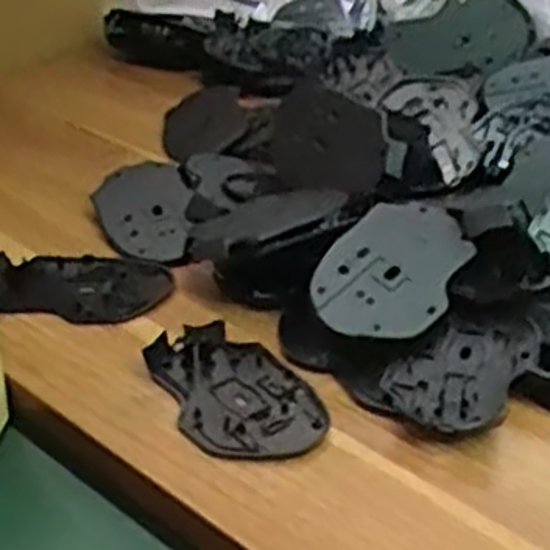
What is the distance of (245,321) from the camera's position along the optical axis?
0.602 m

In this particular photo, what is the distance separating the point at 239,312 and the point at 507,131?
267 mm

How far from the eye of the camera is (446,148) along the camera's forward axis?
2.290 feet

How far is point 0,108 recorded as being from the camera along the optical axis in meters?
0.938

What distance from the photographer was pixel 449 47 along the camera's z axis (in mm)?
857

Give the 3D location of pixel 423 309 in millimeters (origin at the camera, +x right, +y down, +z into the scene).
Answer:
(84, 19, 563)

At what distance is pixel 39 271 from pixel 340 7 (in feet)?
1.616

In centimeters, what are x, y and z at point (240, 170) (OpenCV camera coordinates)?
(-2.5, -7.7, 74.2)

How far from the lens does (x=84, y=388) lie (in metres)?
0.533

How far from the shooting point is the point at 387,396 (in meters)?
0.527

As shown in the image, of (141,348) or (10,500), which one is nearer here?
(10,500)

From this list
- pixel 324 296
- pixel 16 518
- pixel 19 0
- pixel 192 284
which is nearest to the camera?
pixel 16 518

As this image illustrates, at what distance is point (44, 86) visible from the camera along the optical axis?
3.151 ft

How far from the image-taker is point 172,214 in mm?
700

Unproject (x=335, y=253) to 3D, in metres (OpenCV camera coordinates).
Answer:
(0.035, -0.013, 0.579)

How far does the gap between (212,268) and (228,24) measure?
47.1cm

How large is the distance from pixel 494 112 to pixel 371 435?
335mm

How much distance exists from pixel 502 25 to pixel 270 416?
0.482m

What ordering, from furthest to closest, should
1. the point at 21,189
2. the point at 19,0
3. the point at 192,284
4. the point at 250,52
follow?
1. the point at 19,0
2. the point at 250,52
3. the point at 21,189
4. the point at 192,284

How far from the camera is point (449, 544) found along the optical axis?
44.5 cm

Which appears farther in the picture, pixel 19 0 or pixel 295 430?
pixel 19 0

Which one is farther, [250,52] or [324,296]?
[250,52]

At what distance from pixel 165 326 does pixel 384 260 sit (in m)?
0.134
